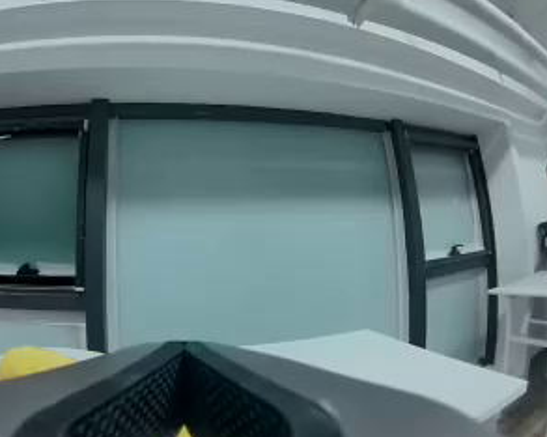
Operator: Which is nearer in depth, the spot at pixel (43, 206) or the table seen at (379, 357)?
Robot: The table seen at (379, 357)
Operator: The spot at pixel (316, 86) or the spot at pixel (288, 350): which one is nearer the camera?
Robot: The spot at pixel (288, 350)
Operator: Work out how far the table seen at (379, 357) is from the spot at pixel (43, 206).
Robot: 134.4 cm
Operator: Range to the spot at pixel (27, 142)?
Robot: 88.3 cm
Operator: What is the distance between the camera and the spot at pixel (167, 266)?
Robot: 108.6 cm
